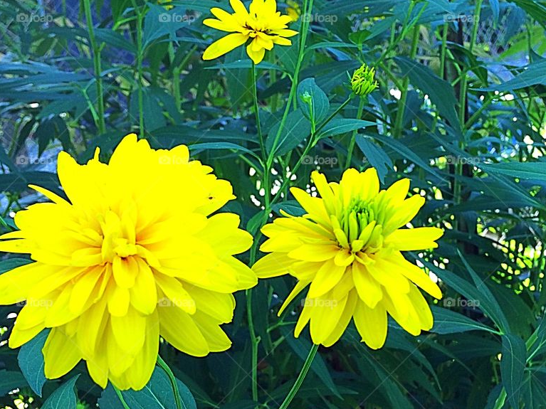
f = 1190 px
the surface at [132, 345] distance from lens: 19.3 inches
the surface at [99, 182] depth value: 20.2 inches
the large yellow flower located at [127, 264] observed depth: 19.7 inches
the surface at [90, 234] distance to camera: 19.8 inches
viewer distance to the surface at [103, 214]: 20.0 inches
